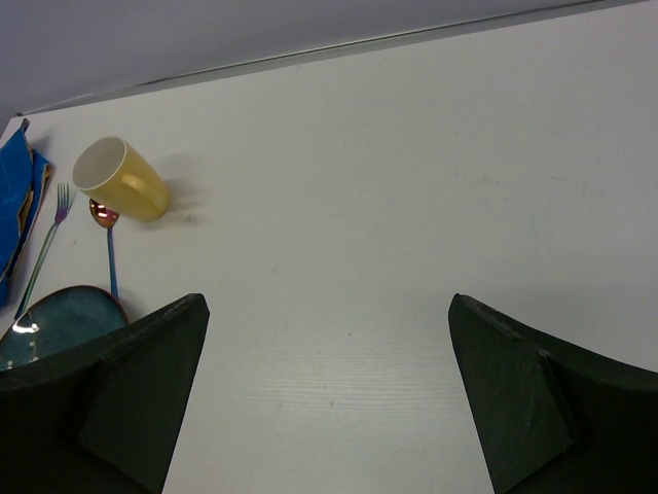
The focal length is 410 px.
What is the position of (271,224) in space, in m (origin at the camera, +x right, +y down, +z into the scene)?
(-0.064, -0.025, 0.489)

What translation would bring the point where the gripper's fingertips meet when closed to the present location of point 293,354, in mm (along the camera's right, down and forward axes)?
(-32, 90, 261)

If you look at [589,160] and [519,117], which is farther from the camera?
[519,117]

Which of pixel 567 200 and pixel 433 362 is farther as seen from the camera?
pixel 567 200

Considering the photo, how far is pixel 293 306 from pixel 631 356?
0.998 ft

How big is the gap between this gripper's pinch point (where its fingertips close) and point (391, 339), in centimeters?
25.6

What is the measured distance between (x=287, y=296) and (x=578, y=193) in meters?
0.313

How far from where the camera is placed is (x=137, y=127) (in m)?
0.656

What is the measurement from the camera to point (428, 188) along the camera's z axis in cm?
44.8

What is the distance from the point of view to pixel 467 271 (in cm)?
39.4

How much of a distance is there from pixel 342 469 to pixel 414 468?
6.2cm

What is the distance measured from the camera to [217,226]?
0.513 meters

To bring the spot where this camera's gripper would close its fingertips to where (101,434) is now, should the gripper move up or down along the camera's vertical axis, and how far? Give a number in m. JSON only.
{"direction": "down", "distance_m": 0.018}

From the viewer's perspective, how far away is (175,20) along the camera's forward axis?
0.599 metres

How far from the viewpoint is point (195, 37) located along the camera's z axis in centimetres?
62.6

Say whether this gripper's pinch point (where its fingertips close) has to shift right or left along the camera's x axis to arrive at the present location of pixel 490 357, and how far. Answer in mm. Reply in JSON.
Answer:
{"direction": "right", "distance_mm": 45}

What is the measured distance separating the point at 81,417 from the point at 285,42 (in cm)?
64.6

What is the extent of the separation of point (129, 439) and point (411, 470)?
0.306m

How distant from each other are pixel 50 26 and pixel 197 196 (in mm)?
383

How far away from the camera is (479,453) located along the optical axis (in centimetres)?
32.8

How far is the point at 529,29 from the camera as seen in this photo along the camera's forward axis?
510mm

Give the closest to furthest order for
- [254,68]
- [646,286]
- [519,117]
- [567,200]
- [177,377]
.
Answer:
[177,377], [646,286], [567,200], [519,117], [254,68]

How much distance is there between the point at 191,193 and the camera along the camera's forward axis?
0.553 metres

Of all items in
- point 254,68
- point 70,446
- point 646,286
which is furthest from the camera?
point 254,68

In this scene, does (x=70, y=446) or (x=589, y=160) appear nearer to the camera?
(x=70, y=446)

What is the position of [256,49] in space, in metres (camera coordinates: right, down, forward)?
(-0.109, -0.310, 0.639)

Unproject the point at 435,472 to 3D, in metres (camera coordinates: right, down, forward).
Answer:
(0.091, 0.187, 0.331)
